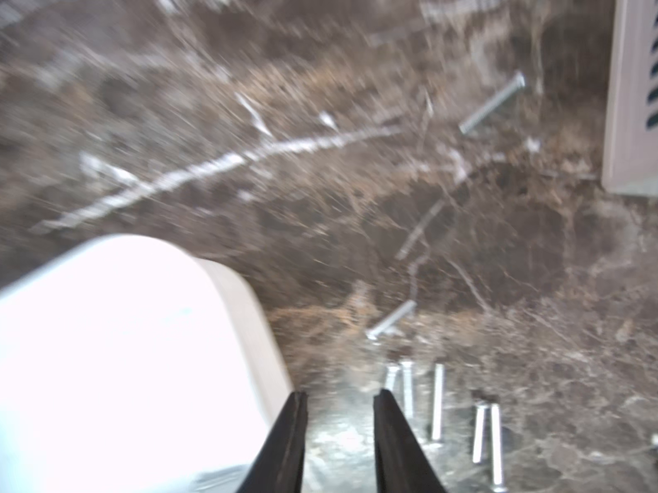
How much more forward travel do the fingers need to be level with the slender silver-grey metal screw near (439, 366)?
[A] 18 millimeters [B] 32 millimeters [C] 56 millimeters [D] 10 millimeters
[C]
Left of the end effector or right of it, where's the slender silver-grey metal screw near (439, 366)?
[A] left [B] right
[B]
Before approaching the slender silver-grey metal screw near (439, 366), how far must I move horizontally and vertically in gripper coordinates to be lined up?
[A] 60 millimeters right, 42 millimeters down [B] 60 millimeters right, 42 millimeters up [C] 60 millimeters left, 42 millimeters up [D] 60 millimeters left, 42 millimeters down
[A]
